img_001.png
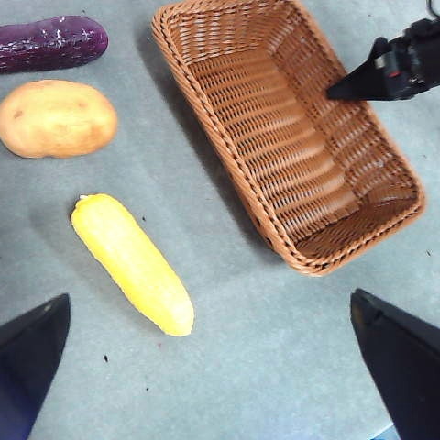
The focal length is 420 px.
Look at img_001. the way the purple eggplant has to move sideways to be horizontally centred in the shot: right.
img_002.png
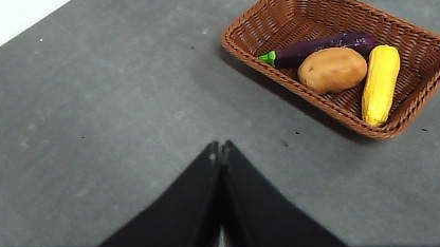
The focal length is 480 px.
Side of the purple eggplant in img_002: right.
